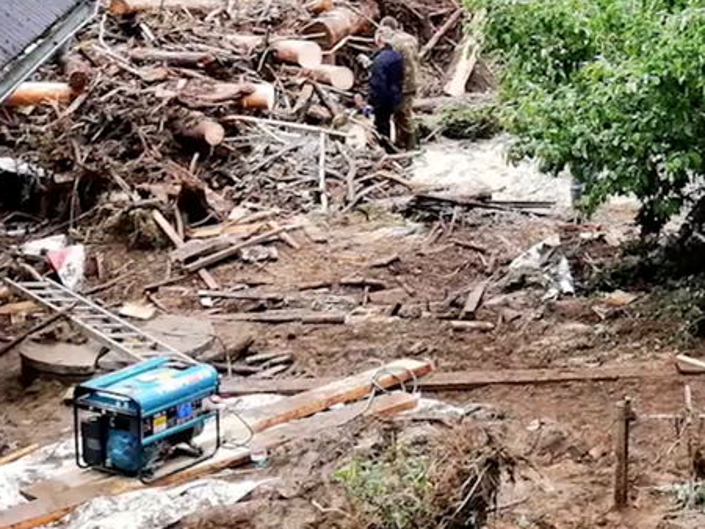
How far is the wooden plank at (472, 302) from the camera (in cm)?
1307.8
